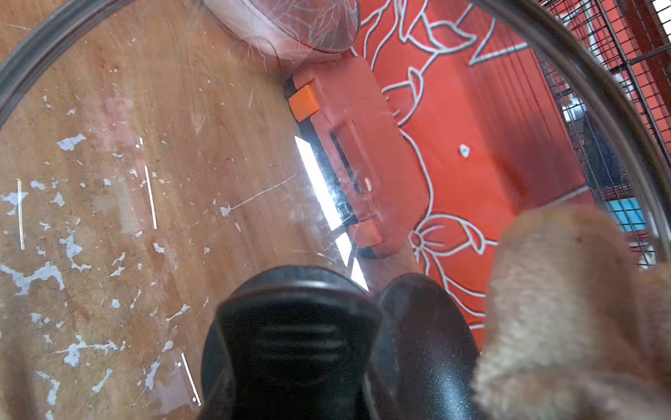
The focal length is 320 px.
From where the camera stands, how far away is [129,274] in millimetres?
237

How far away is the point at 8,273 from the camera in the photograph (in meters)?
0.182

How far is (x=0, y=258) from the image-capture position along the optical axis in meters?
0.181

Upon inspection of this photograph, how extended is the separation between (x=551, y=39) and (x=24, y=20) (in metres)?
0.345

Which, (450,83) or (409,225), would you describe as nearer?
(409,225)

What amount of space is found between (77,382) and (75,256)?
78 mm

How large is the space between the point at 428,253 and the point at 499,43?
0.345 meters

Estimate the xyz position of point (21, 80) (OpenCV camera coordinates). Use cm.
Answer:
(-12.3, -4.7, 11.0)

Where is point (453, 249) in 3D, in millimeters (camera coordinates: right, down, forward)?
(207, 63, 610)

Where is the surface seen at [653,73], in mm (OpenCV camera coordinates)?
(385, -157, 432)

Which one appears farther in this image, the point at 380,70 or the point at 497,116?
the point at 380,70

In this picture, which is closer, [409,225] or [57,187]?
[57,187]

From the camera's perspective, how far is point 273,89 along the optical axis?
42.8cm

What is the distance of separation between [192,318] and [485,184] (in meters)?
0.484

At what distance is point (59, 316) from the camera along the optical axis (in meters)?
0.199

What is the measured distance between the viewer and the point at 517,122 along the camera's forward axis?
51.7 cm

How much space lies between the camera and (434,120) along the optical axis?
57.8 cm

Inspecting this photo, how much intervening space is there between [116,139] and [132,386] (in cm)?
18.1

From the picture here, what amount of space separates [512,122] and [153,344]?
54.5 cm

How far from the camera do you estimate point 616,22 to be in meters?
0.435

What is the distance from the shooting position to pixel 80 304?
0.684 ft

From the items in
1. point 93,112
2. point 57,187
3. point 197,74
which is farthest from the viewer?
point 197,74

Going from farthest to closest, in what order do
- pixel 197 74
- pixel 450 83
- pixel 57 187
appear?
pixel 450 83 > pixel 197 74 > pixel 57 187
